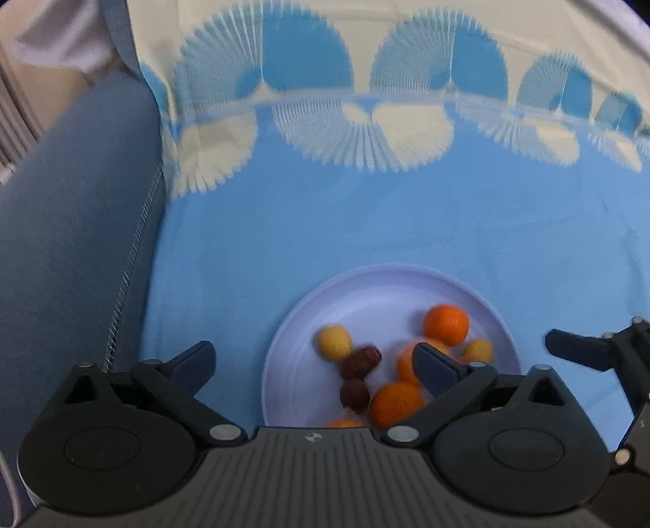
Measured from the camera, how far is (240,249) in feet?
0.985

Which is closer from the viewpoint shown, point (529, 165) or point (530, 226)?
point (530, 226)

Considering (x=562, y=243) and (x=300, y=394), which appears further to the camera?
(x=562, y=243)

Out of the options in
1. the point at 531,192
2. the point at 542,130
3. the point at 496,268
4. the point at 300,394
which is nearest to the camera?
the point at 300,394

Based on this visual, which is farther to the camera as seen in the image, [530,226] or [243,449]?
[530,226]

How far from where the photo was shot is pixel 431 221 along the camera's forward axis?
30.4cm

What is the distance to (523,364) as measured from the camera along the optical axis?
20.9cm

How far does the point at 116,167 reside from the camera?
254 millimetres

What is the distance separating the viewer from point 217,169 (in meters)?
0.379

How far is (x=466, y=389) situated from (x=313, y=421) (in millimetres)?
150

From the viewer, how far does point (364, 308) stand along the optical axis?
0.804 feet

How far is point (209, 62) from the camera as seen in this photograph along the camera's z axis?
1.076 feet

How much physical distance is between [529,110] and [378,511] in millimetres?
667

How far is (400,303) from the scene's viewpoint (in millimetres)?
245

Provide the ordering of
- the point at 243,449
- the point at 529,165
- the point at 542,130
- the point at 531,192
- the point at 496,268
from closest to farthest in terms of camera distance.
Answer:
the point at 243,449 → the point at 496,268 → the point at 531,192 → the point at 529,165 → the point at 542,130

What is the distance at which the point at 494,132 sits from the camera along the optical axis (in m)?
0.388

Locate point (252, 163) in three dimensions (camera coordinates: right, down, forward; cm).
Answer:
(-8.6, -14.4, 37.9)

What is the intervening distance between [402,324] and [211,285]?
0.178 m

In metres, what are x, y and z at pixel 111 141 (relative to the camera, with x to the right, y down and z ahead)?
(-0.227, -0.143, 0.254)

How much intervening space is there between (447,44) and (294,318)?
0.479 meters

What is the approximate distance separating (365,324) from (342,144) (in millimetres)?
257

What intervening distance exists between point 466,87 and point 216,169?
43.5cm

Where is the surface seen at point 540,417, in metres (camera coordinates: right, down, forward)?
(0.057, 0.037, 0.054)
